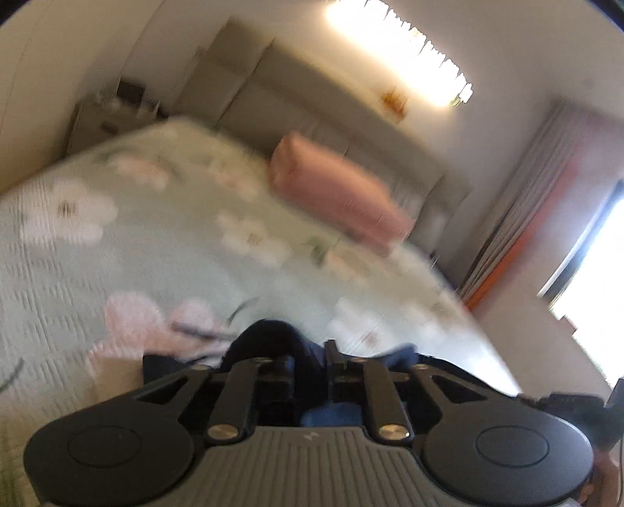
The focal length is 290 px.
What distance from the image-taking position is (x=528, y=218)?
5.485 feet

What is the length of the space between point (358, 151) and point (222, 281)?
1.361 meters

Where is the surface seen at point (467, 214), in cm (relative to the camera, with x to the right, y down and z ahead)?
(124.7, -48.6, 203.6)

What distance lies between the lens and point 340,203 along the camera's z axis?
1.115m

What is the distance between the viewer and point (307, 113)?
136.7 centimetres

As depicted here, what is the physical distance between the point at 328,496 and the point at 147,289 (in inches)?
14.41

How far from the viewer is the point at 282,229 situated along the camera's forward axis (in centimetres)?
79.2

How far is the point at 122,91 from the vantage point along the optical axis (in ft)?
3.737

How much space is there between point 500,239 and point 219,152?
1996mm

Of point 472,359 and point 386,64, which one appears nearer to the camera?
point 472,359

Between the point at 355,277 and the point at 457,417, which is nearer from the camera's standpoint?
the point at 457,417

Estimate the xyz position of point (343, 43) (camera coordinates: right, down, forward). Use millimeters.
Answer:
(192, -1372, 1305)

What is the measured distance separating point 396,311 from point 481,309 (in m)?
1.567

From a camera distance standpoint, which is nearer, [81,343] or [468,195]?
[81,343]

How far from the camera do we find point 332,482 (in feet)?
0.147

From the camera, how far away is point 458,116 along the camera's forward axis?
5.260 ft

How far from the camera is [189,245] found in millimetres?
473
